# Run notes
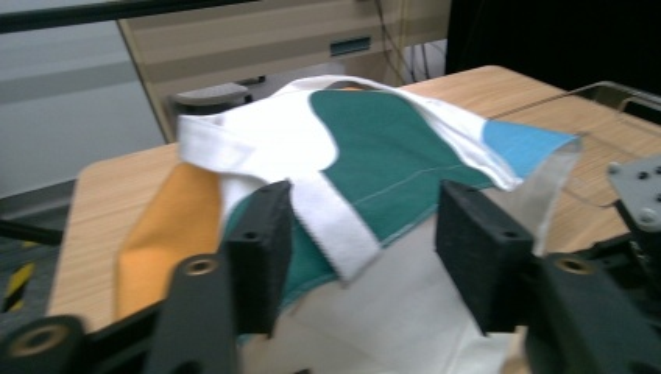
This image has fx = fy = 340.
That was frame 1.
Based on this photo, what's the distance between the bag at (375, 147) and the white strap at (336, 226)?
Close to 0.07 meters.
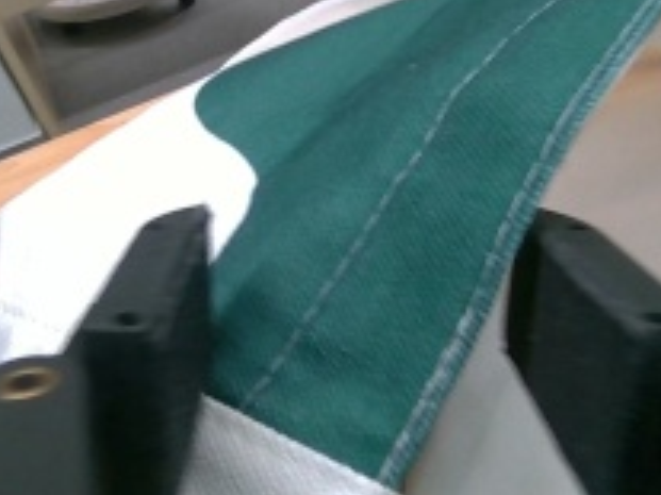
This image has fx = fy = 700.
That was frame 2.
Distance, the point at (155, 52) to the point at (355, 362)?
That's roughly 1.81 meters.
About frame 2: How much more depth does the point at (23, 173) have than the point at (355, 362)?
About 0.37 meters.
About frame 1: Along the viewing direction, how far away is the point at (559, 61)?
It's roughly 1.39 meters from the lens.
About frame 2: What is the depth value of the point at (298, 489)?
The point at (298, 489) sits about 0.08 meters away.
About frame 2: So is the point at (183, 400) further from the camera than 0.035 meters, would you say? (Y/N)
Y
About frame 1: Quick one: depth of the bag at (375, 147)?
0.20 meters.
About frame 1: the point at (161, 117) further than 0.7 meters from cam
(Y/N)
Y
